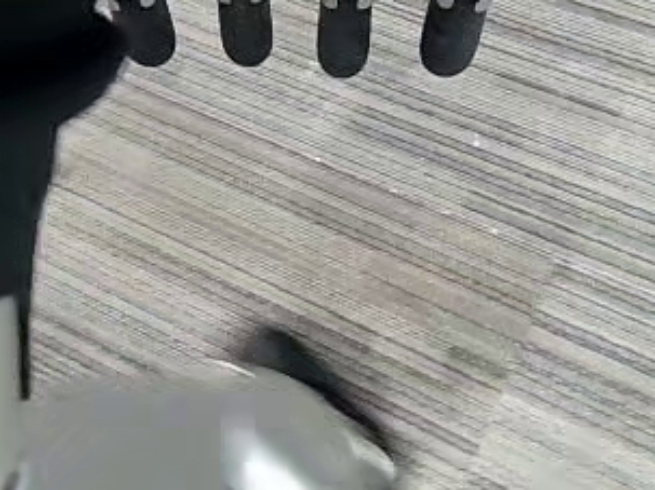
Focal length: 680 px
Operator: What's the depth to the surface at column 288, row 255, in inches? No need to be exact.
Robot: 25 in
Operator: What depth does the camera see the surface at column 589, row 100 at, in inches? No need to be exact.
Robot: 25 in
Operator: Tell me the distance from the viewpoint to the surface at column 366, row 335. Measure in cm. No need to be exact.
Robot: 62 cm
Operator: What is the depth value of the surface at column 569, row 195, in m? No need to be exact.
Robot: 0.62 m
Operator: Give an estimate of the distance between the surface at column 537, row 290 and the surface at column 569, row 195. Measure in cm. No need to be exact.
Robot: 9 cm
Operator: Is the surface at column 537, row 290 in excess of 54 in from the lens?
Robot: No
